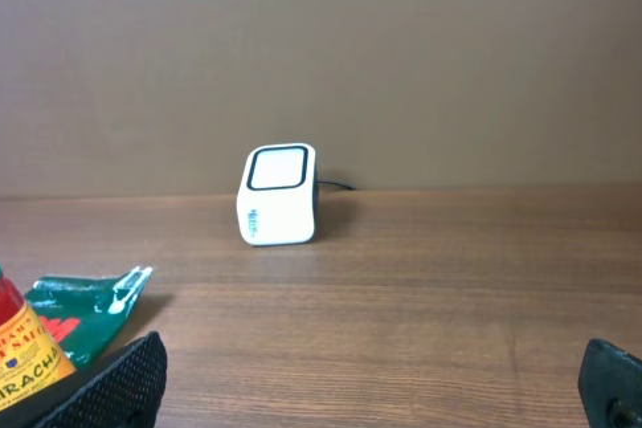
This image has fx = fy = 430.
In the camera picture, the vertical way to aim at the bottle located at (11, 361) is down.
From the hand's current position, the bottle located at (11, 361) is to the left.
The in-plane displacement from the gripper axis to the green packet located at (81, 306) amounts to 275 mm to the left and 184 mm down.
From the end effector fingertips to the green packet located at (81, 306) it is 414 mm.
